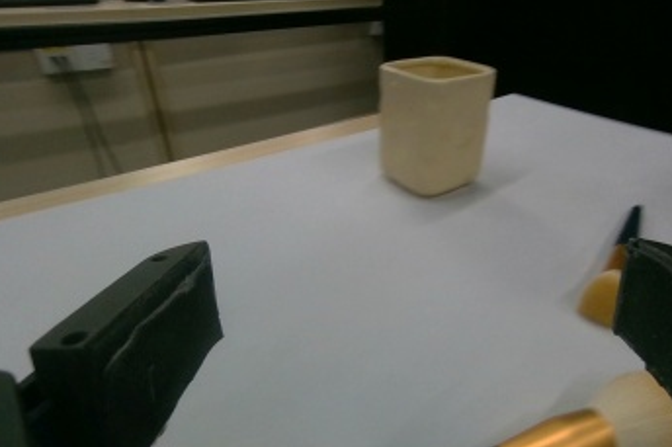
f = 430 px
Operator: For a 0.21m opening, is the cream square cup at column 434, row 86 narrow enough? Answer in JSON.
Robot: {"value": true}
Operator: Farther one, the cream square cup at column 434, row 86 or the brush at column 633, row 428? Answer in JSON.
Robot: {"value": "cream square cup"}
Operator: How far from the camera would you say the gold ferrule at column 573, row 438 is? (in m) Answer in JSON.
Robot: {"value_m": 0.173}
